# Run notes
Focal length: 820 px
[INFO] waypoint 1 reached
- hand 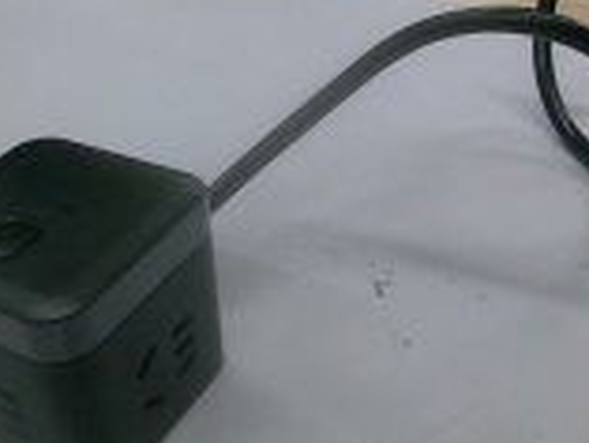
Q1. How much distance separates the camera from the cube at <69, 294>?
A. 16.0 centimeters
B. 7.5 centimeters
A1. A

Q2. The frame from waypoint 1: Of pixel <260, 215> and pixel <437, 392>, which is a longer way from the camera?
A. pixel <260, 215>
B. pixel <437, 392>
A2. A

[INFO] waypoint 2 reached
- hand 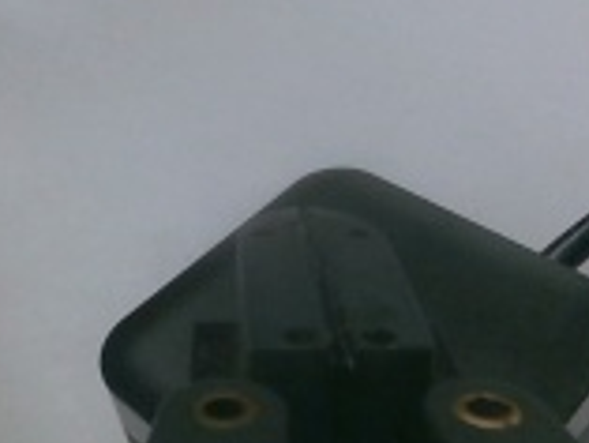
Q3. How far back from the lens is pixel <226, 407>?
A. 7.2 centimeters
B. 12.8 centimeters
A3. A

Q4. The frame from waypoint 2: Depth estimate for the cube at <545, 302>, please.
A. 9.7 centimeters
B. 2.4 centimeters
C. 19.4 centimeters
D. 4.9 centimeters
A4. A

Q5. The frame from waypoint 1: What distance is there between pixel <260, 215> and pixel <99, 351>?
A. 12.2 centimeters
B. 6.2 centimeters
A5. A

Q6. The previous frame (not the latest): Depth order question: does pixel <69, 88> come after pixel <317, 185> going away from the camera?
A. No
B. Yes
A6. B

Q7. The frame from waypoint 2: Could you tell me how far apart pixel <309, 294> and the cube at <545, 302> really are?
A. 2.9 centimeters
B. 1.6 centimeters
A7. A

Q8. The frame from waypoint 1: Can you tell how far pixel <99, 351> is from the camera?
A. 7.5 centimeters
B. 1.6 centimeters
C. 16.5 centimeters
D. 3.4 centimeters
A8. C

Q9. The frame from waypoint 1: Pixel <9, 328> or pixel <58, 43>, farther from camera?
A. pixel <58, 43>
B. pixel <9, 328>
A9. A

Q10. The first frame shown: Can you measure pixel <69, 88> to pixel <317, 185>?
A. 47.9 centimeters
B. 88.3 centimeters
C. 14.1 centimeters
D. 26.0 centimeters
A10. C

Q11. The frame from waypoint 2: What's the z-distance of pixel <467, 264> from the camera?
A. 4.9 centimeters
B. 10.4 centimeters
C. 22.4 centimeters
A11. B

